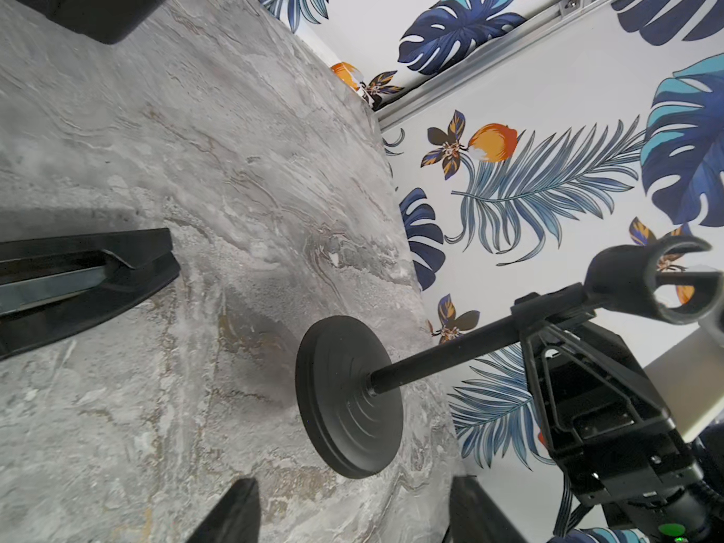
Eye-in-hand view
If we only count the gripper's forward direction, how far is the pole seen at x=440, y=352 from the fingertips? Round it. Don't use digits.
Fourteen centimetres

Is the tool tip left of the mic clip seen at x=648, y=277?
Yes

Operator check: the pole seen at x=440, y=352 left or right of TCP?
Right

The mic clip seen at x=648, y=277 is how far from the camera? Round it. Don't use digits.
Seventeen centimetres

